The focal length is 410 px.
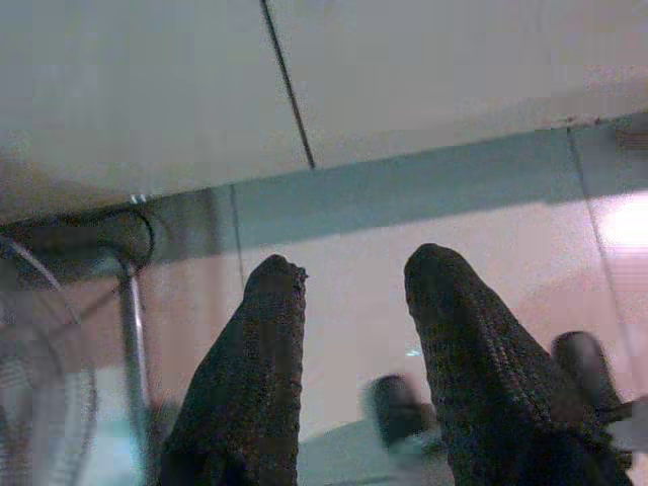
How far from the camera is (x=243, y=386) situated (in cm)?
6.2

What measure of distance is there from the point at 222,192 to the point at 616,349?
2.146 feet

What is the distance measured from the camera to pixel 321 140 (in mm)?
503

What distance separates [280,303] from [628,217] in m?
0.718

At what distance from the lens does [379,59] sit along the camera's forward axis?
1.165 feet

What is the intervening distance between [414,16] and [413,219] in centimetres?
37.3

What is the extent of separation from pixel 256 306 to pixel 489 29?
1.170ft

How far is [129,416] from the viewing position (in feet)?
2.025

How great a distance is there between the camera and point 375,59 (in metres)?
0.355

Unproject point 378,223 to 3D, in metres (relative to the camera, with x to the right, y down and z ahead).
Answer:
(0.080, -0.035, 0.656)

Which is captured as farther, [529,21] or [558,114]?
[558,114]

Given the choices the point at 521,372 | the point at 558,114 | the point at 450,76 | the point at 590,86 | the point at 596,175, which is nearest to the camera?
the point at 521,372

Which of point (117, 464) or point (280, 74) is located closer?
point (280, 74)

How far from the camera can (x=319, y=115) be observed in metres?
0.439

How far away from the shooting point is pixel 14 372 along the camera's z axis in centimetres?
48.3

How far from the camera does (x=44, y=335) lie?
0.540 metres

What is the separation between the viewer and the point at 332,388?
617mm

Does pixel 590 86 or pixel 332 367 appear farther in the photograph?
pixel 332 367

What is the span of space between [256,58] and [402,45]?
0.404ft

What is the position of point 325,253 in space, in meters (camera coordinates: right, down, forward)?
(-0.005, 0.014, 0.659)

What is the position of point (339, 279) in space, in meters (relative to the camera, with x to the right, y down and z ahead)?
(0.018, 0.055, 0.650)

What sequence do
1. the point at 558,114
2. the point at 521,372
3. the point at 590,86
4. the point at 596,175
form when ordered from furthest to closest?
the point at 596,175 > the point at 558,114 > the point at 590,86 > the point at 521,372

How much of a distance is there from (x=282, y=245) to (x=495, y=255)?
1.106ft
